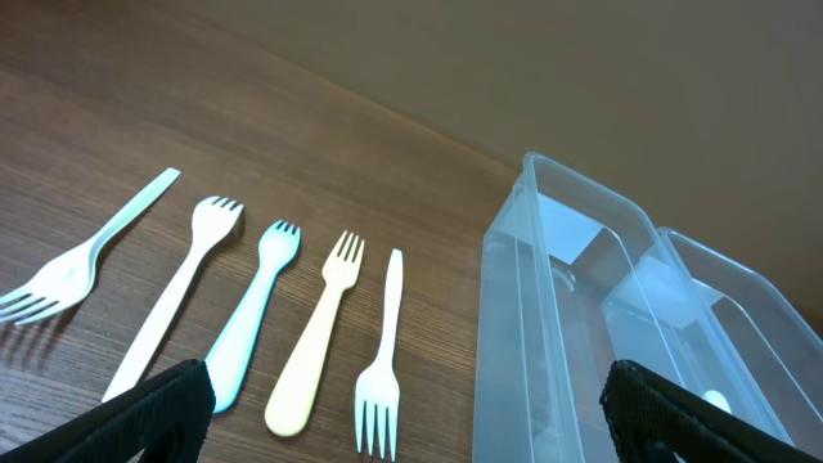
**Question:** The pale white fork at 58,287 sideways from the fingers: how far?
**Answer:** Left: 0.184 metres.

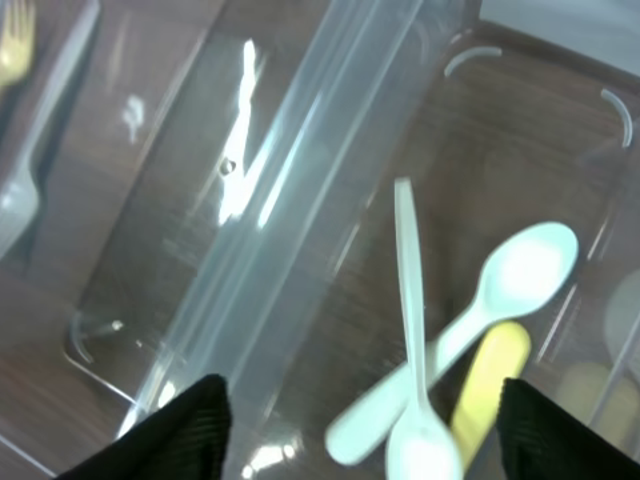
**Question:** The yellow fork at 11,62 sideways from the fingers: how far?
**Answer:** Left: 0.232 metres.

